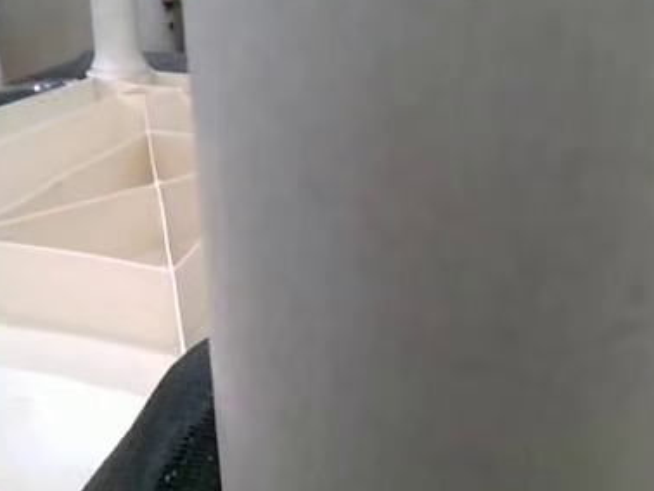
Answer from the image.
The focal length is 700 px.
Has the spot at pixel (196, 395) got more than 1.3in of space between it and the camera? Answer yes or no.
yes
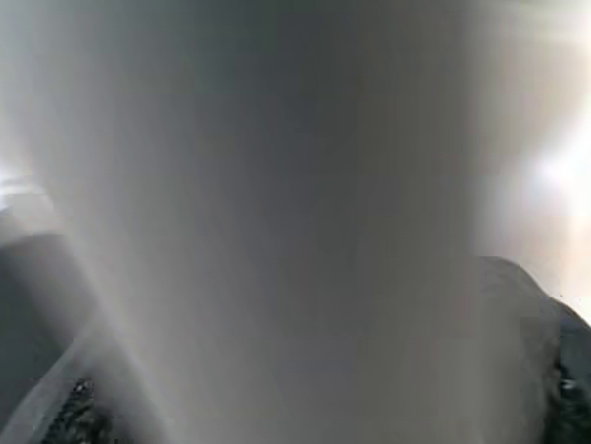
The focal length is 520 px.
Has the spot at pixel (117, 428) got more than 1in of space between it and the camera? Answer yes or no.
yes
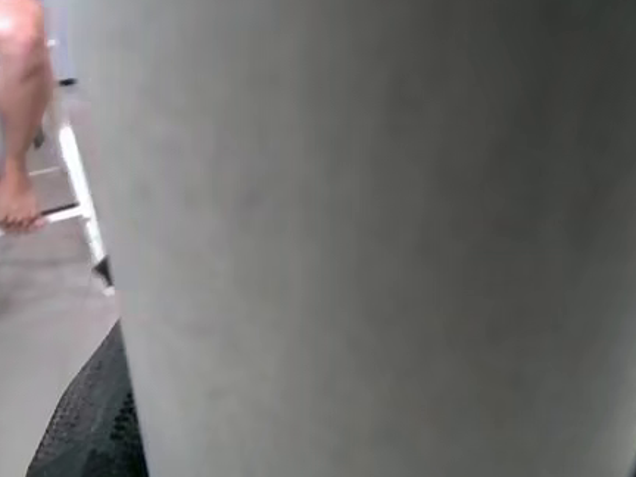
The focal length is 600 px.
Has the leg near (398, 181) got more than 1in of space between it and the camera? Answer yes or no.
yes
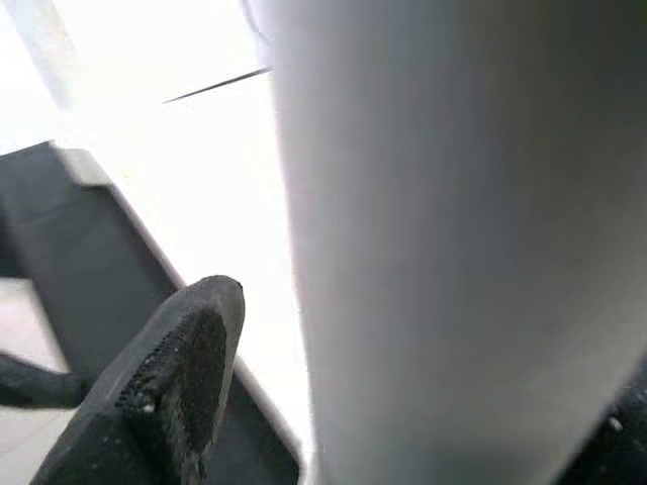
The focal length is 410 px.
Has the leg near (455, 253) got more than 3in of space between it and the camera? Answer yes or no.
no
